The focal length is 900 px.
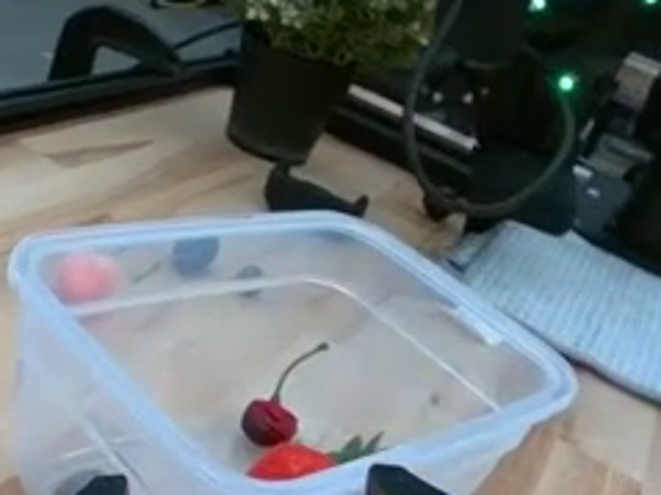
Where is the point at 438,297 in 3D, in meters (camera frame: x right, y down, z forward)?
(0.038, 0.019, 0.348)

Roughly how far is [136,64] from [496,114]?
277mm

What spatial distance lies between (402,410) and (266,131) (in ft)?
1.082

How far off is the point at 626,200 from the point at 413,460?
0.536 metres

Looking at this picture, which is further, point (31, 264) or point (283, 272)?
point (283, 272)

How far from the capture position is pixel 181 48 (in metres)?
0.739

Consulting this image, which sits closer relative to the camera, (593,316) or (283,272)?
(283,272)

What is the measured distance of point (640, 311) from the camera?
0.628 meters

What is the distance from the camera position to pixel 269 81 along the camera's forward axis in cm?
62.8

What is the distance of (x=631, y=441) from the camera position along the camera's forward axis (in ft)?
1.600

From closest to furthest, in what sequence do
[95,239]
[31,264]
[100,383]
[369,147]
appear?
[100,383] < [31,264] < [95,239] < [369,147]

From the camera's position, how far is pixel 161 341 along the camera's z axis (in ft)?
1.056

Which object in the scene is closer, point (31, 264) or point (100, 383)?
point (100, 383)

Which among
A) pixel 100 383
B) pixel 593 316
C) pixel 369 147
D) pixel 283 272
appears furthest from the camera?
pixel 369 147

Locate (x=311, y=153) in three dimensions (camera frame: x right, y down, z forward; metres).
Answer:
(-0.018, -0.067, 0.670)

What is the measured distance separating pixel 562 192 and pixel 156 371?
12.04 inches

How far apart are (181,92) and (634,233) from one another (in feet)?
1.173

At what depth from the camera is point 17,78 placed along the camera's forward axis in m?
3.050

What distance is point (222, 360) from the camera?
35.8 cm

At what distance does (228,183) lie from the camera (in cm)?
59.0

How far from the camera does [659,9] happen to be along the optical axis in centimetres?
54.6

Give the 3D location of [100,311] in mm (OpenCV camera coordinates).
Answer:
(-76, 21, 288)

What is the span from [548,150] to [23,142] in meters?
0.310
